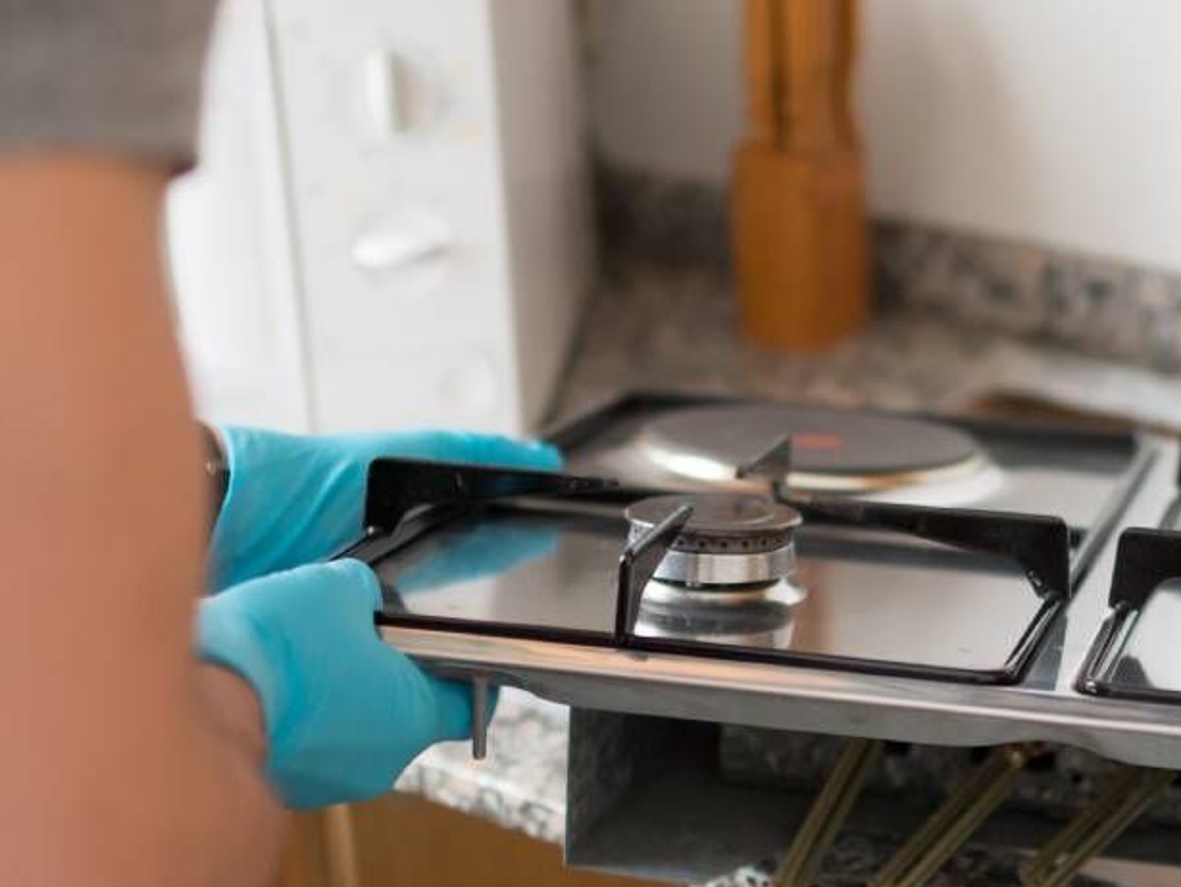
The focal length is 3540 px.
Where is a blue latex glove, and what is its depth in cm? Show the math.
Position in the image: (322, 491)
Edges: (214, 526), (552, 449)
Apparent size = sqrt((552 - 214)^2 + (526 - 449)^2) = 347 px
Actual size ≈ 18.2 cm
Distance from the camera = focal length * actual size / apparent size = 3540 * 18.2 / 347 = 185.7 cm
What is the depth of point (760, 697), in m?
1.604
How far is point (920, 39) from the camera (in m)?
2.478
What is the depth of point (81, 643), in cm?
121.7
